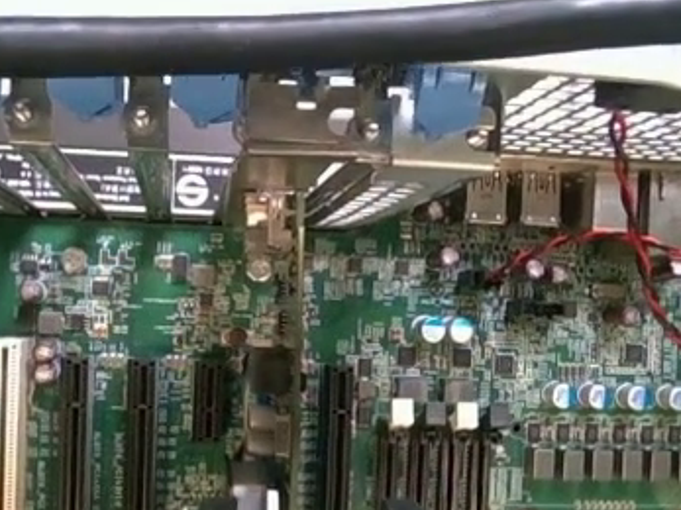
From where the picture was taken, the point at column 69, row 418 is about nine inches away.
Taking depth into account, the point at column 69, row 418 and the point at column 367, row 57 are seven inches apart.
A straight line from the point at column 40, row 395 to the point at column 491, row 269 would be six inches long.
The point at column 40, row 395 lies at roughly nine inches from the camera.
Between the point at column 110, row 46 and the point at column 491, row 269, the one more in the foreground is the point at column 110, row 46.
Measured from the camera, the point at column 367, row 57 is four inches away.
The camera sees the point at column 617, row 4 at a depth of four inches.
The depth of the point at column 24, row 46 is four inches.
